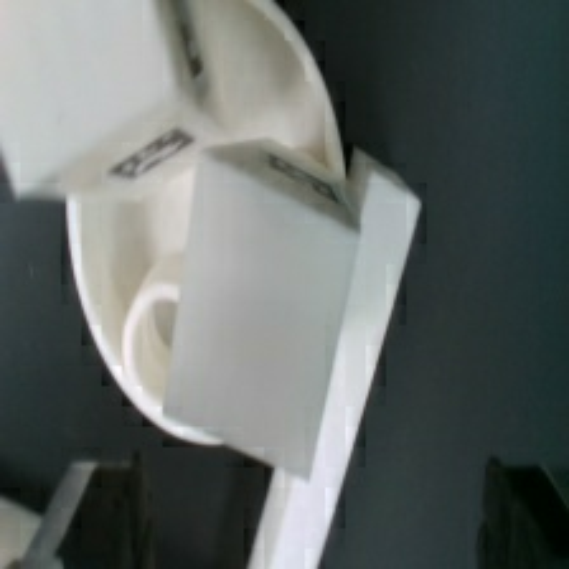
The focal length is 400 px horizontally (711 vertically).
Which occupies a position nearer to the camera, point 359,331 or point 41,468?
point 359,331

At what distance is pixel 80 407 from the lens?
7.54 inches

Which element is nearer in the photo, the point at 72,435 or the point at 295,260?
the point at 295,260

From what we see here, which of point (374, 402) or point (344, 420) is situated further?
point (374, 402)

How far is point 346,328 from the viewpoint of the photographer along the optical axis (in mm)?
159

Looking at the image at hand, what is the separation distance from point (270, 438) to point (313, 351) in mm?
15

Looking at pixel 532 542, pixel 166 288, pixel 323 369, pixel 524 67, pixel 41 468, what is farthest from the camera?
pixel 41 468

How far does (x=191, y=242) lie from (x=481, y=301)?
0.16 metres

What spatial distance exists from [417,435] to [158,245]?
0.453ft

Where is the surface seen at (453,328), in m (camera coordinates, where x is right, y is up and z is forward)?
(0.081, -0.013, 0.197)

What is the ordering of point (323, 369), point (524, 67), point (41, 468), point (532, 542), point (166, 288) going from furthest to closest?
point (41, 468)
point (524, 67)
point (166, 288)
point (323, 369)
point (532, 542)

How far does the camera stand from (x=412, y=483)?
21.3 cm

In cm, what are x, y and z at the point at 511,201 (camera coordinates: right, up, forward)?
(10.3, 2.0, 18.6)

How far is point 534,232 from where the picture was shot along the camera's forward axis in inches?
7.48

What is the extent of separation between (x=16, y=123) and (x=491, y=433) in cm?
21.5

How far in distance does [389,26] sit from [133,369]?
130 millimetres

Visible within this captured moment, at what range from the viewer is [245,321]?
8.7 centimetres

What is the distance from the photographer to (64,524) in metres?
0.07

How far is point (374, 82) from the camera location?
171mm

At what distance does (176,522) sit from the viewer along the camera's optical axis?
0.21 meters

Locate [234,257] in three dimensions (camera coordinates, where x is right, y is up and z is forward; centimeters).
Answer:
(-1.1, 0.3, 8.5)

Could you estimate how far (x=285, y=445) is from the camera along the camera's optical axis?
0.303ft

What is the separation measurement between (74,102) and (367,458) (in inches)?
6.65
